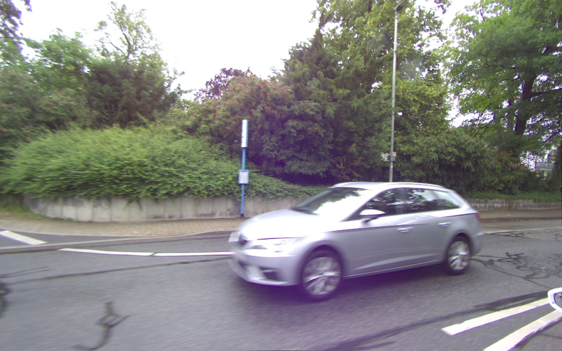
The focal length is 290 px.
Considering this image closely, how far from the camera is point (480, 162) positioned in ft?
48.1

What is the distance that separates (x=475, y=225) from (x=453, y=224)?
2.20 feet

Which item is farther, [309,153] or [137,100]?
[137,100]

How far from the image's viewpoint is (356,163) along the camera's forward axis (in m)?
12.2

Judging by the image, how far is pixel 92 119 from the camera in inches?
451

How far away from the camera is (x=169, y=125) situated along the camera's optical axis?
425 inches

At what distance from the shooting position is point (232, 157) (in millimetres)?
10928

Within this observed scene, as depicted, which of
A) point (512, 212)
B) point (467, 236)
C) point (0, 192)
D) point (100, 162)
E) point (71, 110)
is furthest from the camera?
point (512, 212)

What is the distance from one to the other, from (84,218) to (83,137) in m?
2.61

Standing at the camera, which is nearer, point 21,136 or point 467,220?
point 467,220

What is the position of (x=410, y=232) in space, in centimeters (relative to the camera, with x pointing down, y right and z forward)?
(76, 184, 417)

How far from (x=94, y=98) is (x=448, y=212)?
1328 centimetres

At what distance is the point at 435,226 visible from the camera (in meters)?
4.45

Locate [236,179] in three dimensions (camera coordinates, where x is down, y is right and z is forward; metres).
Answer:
(0.06, -1.63, 10.07)

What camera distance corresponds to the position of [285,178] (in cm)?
1264

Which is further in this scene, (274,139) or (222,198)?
(274,139)

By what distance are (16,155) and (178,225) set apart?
21.5 feet

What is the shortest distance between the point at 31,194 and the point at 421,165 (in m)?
14.9

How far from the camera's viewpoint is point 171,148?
9643mm

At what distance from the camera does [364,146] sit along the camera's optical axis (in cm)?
1151

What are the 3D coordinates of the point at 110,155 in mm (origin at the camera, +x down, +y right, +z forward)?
(-617, -5046, 8430)

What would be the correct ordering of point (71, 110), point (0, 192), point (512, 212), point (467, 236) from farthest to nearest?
1. point (512, 212)
2. point (71, 110)
3. point (0, 192)
4. point (467, 236)

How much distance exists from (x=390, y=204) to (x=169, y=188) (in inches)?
276
